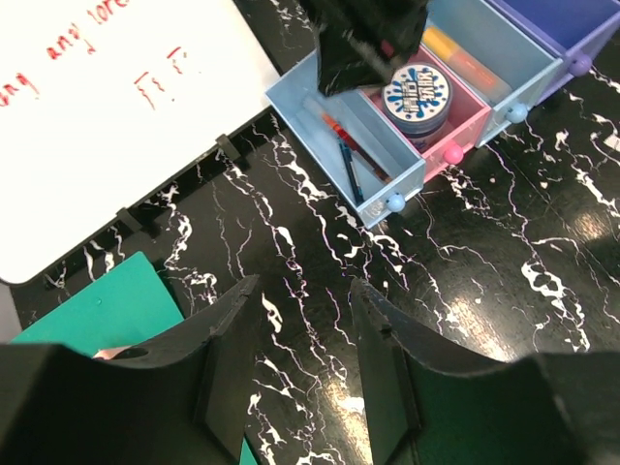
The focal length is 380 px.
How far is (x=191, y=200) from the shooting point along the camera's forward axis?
459mm

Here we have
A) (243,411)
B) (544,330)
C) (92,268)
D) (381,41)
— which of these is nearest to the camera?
(243,411)

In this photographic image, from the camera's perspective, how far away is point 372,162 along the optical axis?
41.3 centimetres

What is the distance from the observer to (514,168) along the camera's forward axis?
0.389 metres

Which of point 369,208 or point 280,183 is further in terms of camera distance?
point 280,183

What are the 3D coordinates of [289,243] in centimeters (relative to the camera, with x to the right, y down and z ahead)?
(-2.5, 0.8, 42.1)

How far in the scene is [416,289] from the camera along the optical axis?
1.253 ft

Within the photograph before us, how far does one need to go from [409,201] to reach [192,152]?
0.251 metres

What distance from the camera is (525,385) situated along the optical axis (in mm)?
39

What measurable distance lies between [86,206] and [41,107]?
0.368 ft

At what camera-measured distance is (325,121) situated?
434mm

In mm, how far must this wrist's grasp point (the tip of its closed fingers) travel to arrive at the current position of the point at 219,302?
45

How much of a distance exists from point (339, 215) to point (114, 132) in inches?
10.32

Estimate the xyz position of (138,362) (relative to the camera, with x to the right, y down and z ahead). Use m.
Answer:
(-0.030, 0.022, 0.064)

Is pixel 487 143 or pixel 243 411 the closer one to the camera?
pixel 243 411

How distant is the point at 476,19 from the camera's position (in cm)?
38.0

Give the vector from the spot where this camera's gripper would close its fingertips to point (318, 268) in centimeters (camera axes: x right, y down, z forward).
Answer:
(0.9, 1.6, 25.8)

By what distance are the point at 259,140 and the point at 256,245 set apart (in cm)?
13.0

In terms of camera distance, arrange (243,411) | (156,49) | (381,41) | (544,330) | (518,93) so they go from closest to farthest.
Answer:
(243,411)
(381,41)
(518,93)
(544,330)
(156,49)

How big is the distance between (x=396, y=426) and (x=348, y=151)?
370 millimetres

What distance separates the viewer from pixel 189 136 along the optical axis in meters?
0.428

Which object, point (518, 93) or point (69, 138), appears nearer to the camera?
point (518, 93)

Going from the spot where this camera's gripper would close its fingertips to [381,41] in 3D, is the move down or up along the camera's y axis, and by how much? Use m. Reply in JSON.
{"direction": "up", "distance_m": 0.151}

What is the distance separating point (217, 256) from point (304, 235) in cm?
10.5

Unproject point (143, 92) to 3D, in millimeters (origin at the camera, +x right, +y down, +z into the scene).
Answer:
(-179, -153, 401)

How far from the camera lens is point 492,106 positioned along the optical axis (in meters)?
0.399

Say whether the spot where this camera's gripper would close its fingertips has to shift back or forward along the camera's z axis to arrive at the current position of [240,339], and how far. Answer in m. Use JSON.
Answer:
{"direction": "back", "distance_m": 0.037}
